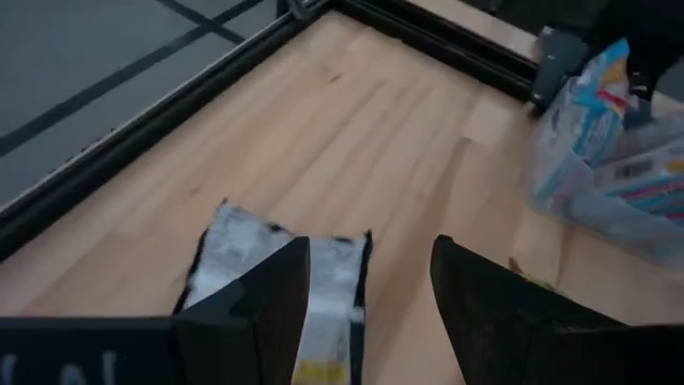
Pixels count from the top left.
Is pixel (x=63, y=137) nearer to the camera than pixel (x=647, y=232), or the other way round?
pixel (x=647, y=232)
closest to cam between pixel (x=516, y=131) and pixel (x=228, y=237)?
pixel (x=228, y=237)
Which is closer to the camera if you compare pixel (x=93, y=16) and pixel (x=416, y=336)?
pixel (x=416, y=336)
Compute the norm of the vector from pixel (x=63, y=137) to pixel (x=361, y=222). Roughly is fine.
1406 millimetres
